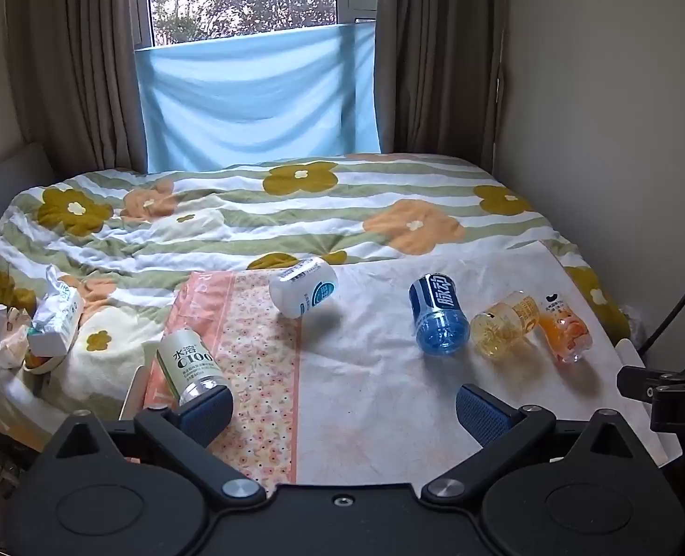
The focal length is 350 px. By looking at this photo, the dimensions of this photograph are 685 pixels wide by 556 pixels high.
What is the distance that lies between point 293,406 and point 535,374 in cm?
29.5

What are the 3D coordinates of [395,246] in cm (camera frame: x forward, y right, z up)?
(89.3, 13.5, 8.3)

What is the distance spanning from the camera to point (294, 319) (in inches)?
17.97

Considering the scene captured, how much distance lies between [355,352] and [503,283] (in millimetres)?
268

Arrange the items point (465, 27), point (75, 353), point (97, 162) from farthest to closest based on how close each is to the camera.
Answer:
1. point (97, 162)
2. point (465, 27)
3. point (75, 353)

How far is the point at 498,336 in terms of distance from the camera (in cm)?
37.3

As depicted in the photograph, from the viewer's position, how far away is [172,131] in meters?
1.43

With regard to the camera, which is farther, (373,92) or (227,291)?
(373,92)

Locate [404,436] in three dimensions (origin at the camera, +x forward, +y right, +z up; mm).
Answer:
(325, 64, -161)

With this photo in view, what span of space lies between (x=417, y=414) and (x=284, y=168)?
1099mm

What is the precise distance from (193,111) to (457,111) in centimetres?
119.5

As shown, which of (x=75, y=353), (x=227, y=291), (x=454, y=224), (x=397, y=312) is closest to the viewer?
(x=397, y=312)

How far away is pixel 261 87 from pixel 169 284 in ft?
3.43

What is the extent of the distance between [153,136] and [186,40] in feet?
1.63

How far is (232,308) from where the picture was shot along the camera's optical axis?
47.4 cm

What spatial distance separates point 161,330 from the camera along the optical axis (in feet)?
2.23

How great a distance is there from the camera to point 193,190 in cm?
113.3

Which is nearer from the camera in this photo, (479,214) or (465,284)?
(465,284)

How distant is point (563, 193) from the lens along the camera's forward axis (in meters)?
1.03

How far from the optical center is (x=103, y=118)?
3.776ft

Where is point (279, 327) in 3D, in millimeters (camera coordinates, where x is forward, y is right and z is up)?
(445, -82, -63)

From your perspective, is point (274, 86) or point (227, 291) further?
point (274, 86)

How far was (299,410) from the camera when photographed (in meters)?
0.35
